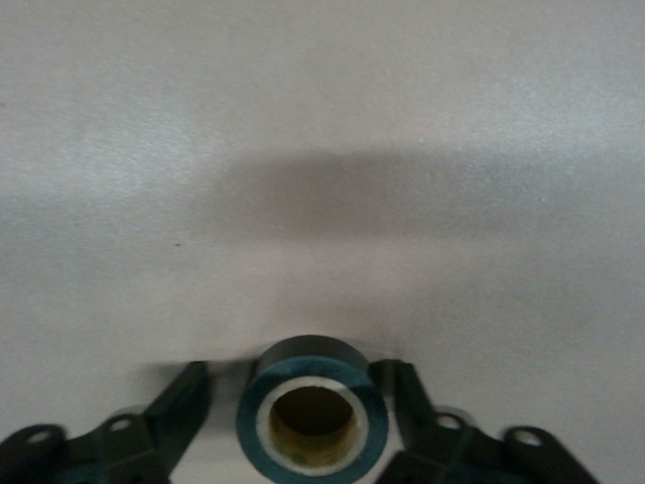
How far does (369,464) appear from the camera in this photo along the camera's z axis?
0.138 metres

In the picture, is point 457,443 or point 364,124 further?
point 364,124

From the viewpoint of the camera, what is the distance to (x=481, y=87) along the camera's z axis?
135 mm

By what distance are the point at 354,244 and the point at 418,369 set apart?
0.056 metres

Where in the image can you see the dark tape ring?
[307, 355]

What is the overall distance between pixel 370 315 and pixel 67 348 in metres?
0.112

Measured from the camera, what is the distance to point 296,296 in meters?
0.143

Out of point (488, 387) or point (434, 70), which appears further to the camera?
point (488, 387)

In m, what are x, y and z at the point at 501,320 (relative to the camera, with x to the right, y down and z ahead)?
(0.068, 0.028, 0.149)

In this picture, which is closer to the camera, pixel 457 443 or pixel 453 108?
pixel 457 443

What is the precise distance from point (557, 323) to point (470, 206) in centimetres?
5.9

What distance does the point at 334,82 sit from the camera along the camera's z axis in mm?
131

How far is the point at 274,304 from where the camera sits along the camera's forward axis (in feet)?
0.469

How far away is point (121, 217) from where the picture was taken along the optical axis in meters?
0.135

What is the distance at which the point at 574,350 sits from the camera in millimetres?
153

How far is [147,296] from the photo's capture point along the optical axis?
0.458 ft

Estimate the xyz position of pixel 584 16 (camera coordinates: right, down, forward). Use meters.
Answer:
(0.088, -0.079, 0.133)

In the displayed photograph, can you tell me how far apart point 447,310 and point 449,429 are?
5.0 centimetres
